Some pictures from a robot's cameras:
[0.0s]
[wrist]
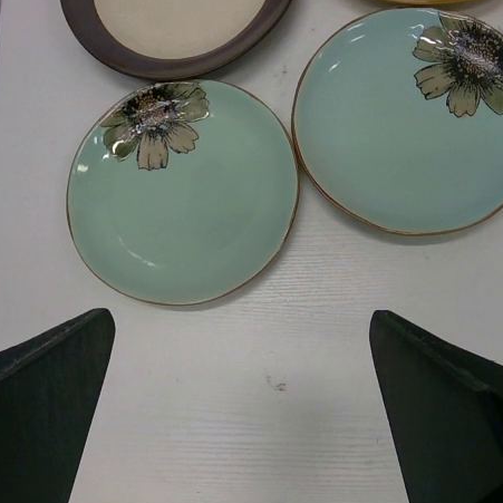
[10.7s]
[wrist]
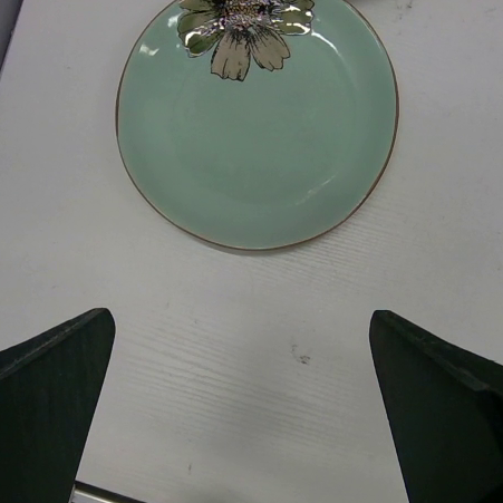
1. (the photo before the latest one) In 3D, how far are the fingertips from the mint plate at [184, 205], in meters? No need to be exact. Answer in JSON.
{"value_m": 0.24}
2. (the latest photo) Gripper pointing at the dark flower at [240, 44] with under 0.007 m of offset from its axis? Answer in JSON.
{"value": false}
